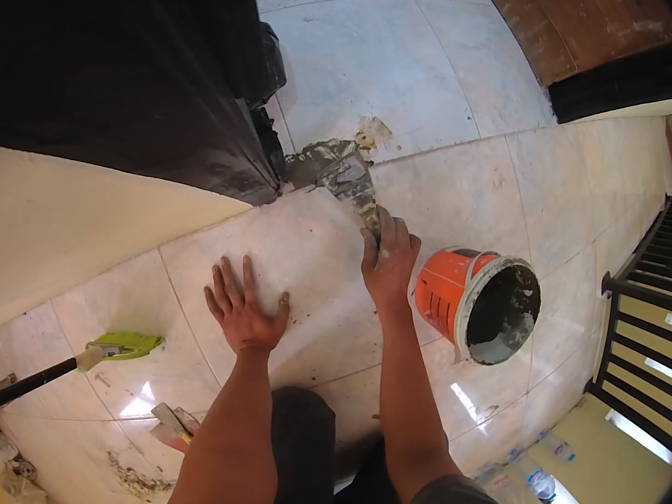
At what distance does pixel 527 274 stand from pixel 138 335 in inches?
29.69

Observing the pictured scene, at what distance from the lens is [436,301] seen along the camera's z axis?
0.459 meters

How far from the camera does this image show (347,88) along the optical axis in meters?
0.459

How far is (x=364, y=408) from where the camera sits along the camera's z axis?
0.580 m

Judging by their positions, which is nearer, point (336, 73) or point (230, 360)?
point (336, 73)

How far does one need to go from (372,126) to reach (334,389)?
541mm

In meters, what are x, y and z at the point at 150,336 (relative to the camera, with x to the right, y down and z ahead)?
(-0.374, 0.176, 0.462)

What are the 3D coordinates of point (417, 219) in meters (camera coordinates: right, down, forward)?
(0.161, -0.062, 0.534)

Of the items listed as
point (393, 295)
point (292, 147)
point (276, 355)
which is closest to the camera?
point (393, 295)

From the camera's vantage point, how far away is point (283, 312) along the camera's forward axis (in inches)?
19.22

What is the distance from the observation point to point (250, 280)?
477 mm

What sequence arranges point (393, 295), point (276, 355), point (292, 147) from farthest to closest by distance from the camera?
1. point (276, 355)
2. point (292, 147)
3. point (393, 295)

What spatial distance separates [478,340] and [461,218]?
25.0cm

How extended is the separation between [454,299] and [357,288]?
7.51 inches

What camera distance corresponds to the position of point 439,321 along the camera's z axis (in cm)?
45.0

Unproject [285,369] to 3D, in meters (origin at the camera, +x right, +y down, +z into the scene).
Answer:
(-0.100, 0.240, 0.531)

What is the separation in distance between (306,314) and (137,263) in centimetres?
35.1

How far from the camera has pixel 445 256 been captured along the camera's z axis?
1.657 feet

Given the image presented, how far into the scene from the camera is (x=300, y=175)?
18.75 inches

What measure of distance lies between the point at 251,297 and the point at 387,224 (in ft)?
0.862

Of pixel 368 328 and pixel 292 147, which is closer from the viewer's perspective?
pixel 292 147

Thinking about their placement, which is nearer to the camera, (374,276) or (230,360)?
(374,276)

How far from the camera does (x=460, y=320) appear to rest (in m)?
0.376
